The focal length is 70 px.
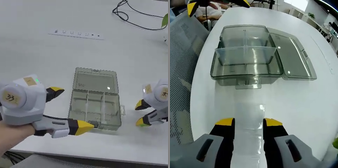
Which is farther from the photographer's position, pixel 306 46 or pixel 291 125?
pixel 306 46

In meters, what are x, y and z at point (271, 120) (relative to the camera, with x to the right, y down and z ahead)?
(0.025, 0.051, 0.095)

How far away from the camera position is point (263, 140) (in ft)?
0.372

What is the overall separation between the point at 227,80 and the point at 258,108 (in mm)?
75

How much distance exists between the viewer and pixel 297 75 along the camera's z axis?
0.140 m

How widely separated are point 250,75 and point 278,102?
3.30 inches

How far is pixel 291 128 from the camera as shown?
0.410 feet

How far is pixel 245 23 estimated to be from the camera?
0.780 feet

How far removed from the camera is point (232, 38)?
19.0 centimetres

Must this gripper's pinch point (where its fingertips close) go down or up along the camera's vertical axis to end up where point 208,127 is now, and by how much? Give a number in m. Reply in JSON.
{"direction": "down", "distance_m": 0.023}

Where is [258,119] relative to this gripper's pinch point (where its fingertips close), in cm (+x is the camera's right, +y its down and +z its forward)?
(1.3, 0.2, 0.3)

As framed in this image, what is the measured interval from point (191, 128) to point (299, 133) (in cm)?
25.2

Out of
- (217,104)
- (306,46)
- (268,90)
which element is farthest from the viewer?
(306,46)

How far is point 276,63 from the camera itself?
0.131 metres

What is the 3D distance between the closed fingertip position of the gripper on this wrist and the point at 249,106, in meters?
0.025

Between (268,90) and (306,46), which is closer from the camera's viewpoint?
(268,90)

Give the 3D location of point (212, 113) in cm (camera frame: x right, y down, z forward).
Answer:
(-8.1, 5.7, 12.0)

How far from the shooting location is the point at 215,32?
205mm

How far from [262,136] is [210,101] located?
12.3cm

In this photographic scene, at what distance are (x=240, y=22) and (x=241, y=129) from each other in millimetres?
384

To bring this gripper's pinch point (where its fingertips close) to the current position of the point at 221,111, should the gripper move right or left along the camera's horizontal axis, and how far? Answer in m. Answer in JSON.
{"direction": "left", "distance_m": 0.057}

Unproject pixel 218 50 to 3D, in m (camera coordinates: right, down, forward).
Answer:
(-0.062, -0.060, 0.110)

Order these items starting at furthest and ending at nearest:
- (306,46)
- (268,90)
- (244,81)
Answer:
(306,46) > (268,90) > (244,81)

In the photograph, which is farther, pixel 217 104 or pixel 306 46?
pixel 306 46

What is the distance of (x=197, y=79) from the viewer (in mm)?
138

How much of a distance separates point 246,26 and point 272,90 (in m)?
0.181

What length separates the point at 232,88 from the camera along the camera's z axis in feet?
0.465
